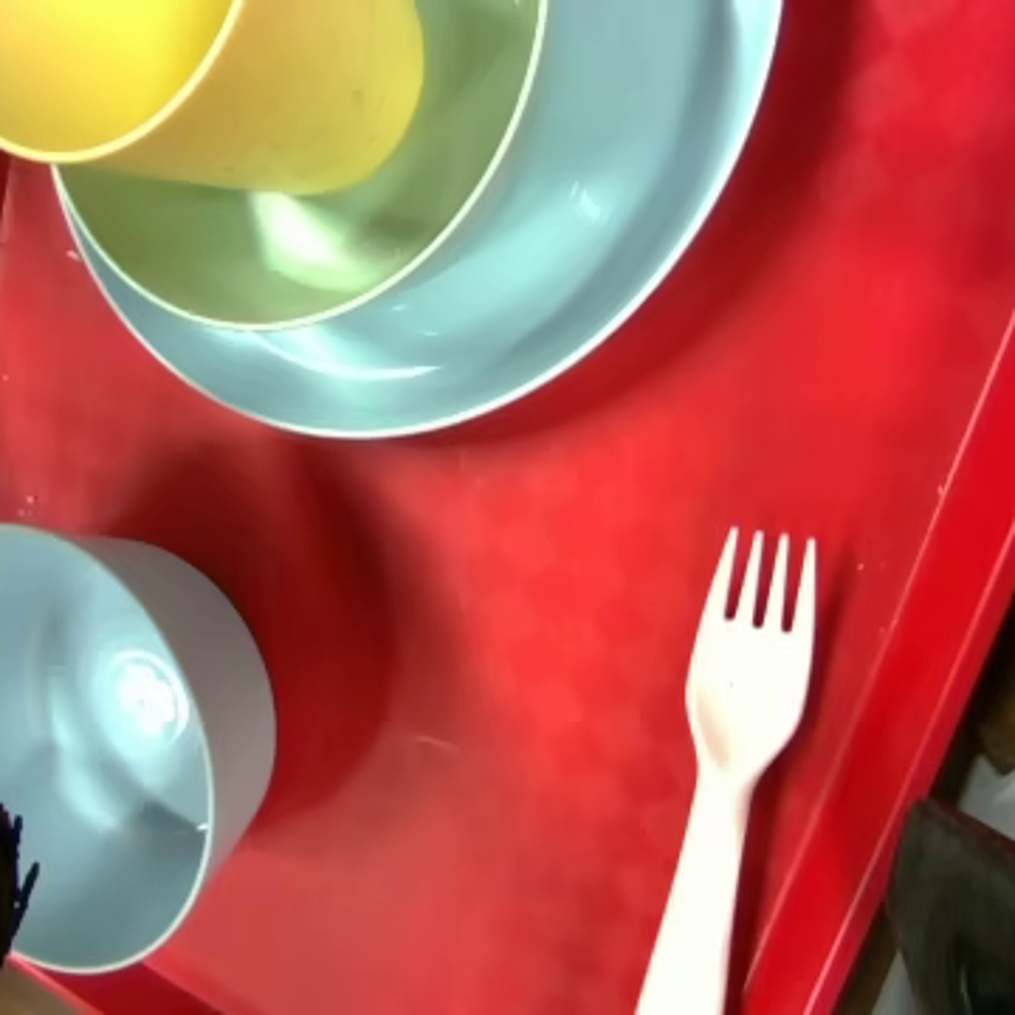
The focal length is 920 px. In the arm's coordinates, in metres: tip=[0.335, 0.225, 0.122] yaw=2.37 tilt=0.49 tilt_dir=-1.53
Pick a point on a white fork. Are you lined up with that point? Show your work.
White fork: at (751, 658)
Going straight down, the gripper lands at: (650, 603)
Offset right in the image ≈ 0.023 m
Offset up in the image ≈ -0.010 m
Image right, in the arm's axes = (cos(yaw), sin(yaw)) = (cos(2.37), sin(2.37)) = (-0.717, 0.697)
Image up, in the arm's axes = (-sin(yaw), cos(yaw)) = (-0.697, -0.717)
Move = offset right × image right + offset up × image up = 0.023 × (-0.717, 0.697) + (-0.010) × (-0.697, -0.717) = (-0.010, 0.023) m
Goal = tip + move = (0.335, 0.225) + (-0.010, 0.023) = (0.325, 0.248) m
Distance to move = √((-0.010)² + 0.023²) = 0.025 m
Lined up (within 0.02 m)? 0.025 ≥ 0.02, so no
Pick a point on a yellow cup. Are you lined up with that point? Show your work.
Yellow cup: at (224, 94)
Going straight down, the gripper lands at: (650, 603)
Offset right in the image ≈ -0.056 m
Offset up in the image ≈ 0.095 m
Image right, in the arm's axes = (cos(yaw), sin(yaw)) = (cos(2.37), sin(2.37)) = (-0.717, 0.697)
Image up, in the arm's axes = (-sin(yaw), cos(yaw)) = (-0.697, -0.717)
Move = offset right × image right + offset up × image up = -0.056 × (-0.717, 0.697) + 0.095 × (-0.697, -0.717) = (-0.026, -0.107) m
Goal = tip + move = (0.335, 0.225) + (-0.026, -0.107) = (0.309, 0.118) m
Distance to move = √((-0.026)² + (-0.107)²) = 0.110 m
Lined up (within 0.02 m)? 0.110 ≥ 0.02, so no
